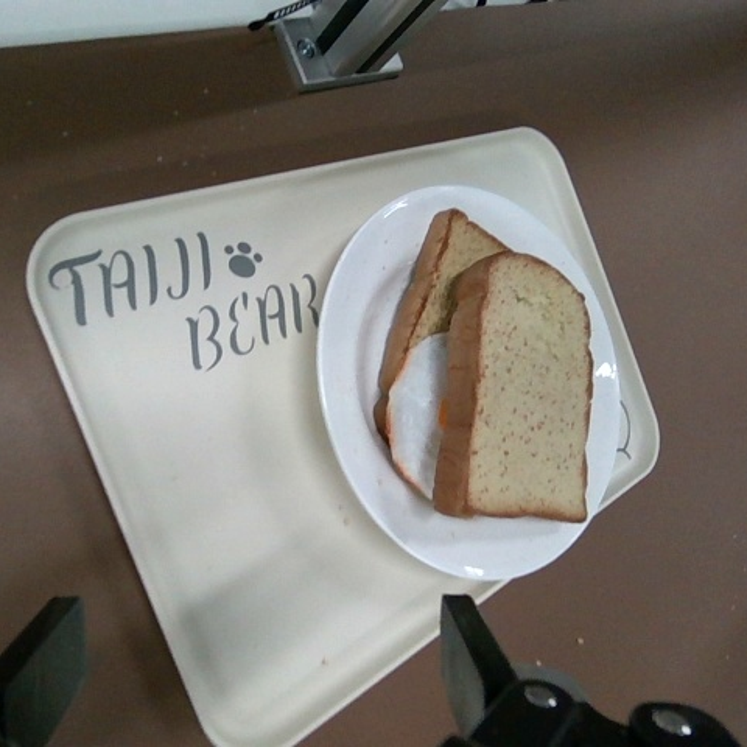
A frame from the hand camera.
the cream bear-printed tray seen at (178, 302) height off gripper centerline, wrist view: up by 8.8 cm
the white plate seen at (481, 548) forward separation from fingertips along the gripper's pointing direction: 16.3 cm
distance camera to the cream bear-printed tray: 29.6 cm
